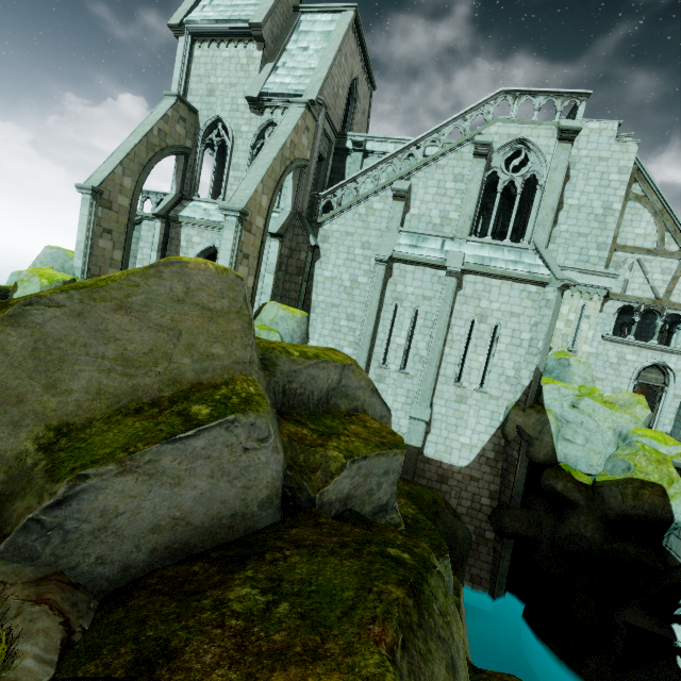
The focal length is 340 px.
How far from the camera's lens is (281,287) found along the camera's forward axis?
1717 centimetres

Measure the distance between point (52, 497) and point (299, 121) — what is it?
16.3 metres

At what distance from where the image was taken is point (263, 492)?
4582 millimetres

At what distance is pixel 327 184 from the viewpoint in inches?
773

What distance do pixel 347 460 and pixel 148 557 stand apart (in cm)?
301

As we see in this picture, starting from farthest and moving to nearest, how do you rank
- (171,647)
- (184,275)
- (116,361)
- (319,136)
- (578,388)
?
(319,136)
(578,388)
(184,275)
(116,361)
(171,647)

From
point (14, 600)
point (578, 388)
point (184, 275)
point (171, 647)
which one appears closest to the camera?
point (171, 647)

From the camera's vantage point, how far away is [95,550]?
3.34 metres

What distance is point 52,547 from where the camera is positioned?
315cm

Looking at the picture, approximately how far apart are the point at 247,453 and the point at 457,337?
491 inches

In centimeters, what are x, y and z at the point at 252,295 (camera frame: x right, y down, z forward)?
(-371, -191, 1439)

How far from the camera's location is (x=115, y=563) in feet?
11.3

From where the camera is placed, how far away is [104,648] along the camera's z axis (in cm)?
243

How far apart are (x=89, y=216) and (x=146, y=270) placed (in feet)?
41.0

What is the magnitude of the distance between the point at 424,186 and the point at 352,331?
25.2 ft

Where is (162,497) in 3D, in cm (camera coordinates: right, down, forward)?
(-196, 173, 375)

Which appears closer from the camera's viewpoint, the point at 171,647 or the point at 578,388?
the point at 171,647

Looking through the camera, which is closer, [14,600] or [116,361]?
[14,600]

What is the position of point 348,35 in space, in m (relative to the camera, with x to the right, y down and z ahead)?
(0.43, -16.52, 18.45)

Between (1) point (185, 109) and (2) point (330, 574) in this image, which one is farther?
(1) point (185, 109)

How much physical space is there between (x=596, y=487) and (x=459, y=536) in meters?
4.98

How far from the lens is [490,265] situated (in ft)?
48.9

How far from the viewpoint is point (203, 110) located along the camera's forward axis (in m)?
18.2
